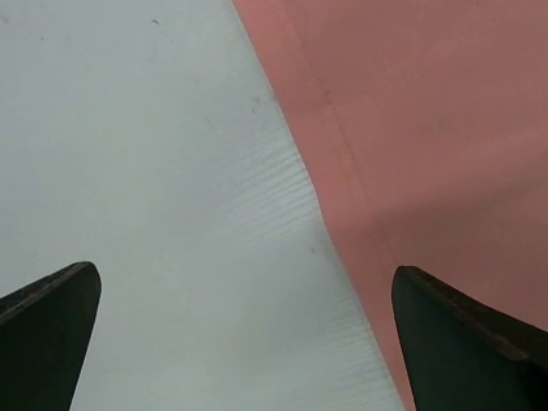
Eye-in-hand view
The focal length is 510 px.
What is the Euclidean distance between the spot at (529, 189) and the spot at (338, 205)? In inches, please.
3.4 inches
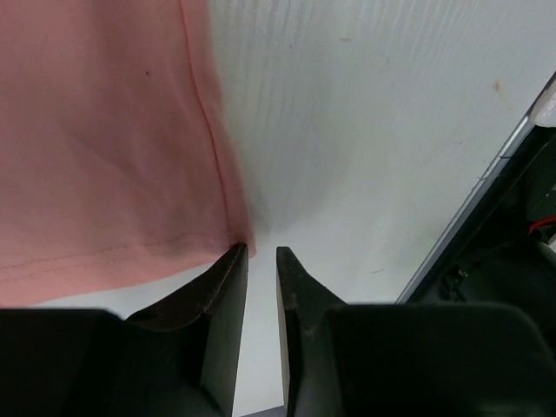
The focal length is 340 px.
What is the Euclidean distance between the spot at (225, 221) and the spot at (446, 116)? In inches, please.
4.0 inches
